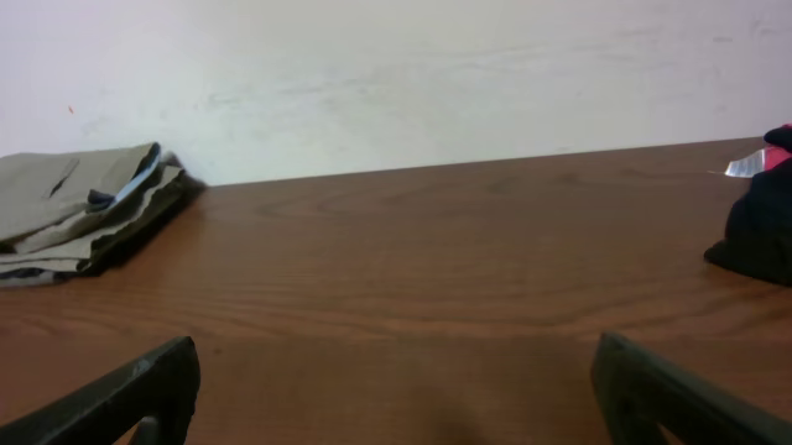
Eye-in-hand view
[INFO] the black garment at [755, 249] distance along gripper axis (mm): 218
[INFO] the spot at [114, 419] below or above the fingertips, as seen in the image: below
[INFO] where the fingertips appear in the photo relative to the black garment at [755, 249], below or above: below
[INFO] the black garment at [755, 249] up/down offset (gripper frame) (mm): 86 down
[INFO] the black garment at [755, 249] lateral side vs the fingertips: right
